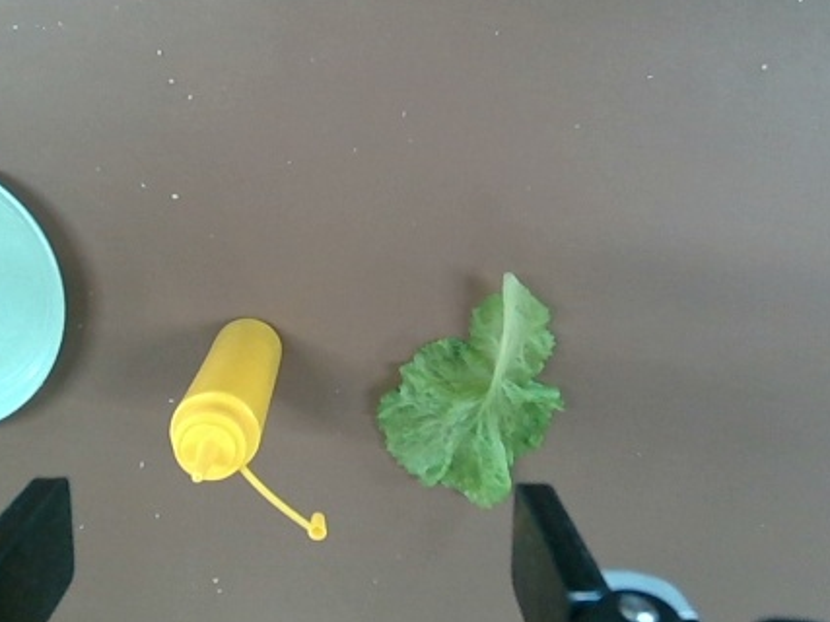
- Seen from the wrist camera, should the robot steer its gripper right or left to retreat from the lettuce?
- left
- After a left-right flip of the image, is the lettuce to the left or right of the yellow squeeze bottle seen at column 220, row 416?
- left
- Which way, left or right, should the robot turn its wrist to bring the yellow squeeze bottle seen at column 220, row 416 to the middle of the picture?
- left
